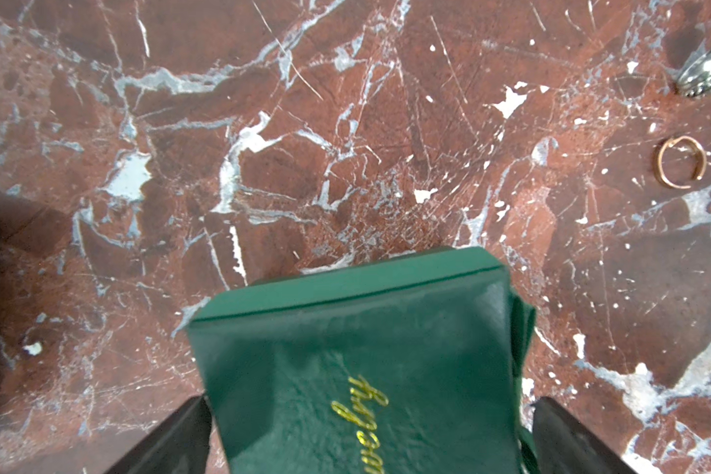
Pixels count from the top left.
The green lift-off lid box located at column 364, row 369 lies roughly 19mm from the fingertips.
